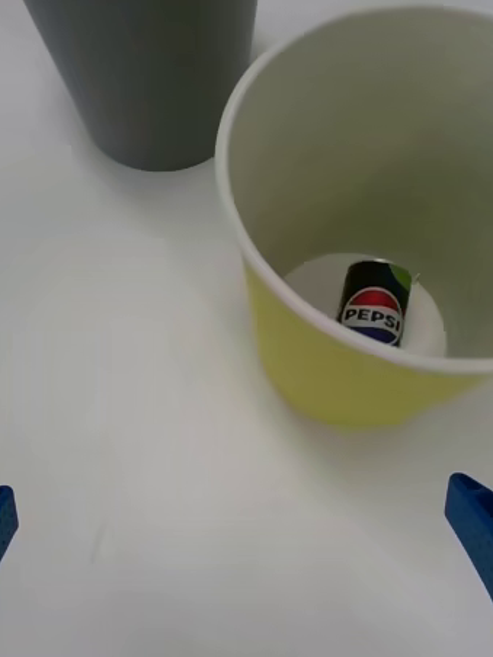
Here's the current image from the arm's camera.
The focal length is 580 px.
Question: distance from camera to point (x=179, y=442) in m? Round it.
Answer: 0.44m.

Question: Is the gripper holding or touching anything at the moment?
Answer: No, the gripper is open and doesn't appear to be holding anything.

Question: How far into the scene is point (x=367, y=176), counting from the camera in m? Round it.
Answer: 0.41m.

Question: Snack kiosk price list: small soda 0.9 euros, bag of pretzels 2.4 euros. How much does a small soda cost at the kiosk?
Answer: A small soda costs 0.9 euros.

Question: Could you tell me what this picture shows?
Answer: A yellow-green cup with a small Pepsi can inside stands on a white surface near a dark gray cup, with blue gripper tips at the lower edges.

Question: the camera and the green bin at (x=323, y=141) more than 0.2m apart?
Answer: Yes.

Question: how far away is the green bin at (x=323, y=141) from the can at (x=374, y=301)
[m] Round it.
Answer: 0.11m.

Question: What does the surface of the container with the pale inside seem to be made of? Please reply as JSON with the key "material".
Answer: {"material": "paper or plastic"}

